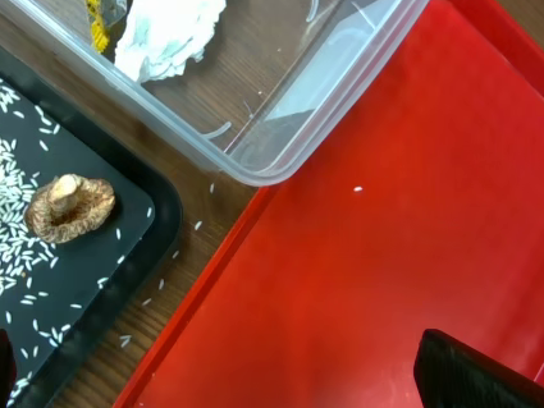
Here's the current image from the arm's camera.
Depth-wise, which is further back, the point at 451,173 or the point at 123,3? point at 451,173
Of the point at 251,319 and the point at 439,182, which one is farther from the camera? point at 439,182
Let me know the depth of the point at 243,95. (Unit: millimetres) 267
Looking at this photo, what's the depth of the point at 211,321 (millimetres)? 259
